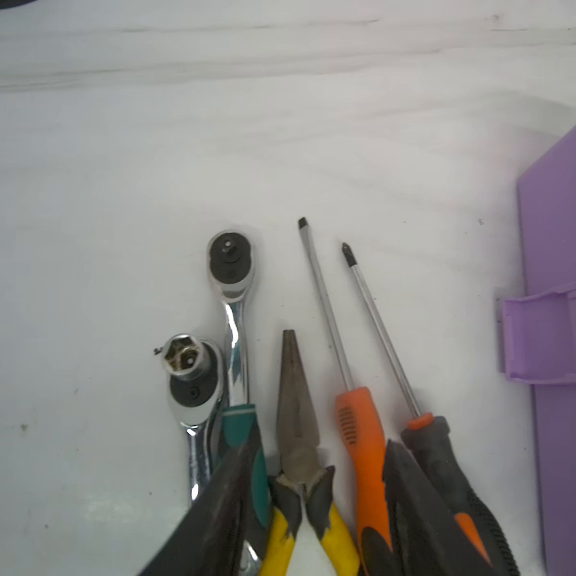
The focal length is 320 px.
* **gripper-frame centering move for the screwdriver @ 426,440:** Right 5.6 cm, down 5.2 cm.
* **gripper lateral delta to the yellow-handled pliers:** Left 0.5 cm.
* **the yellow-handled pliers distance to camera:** 15.5 cm.
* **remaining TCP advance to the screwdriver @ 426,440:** 4.9 cm.
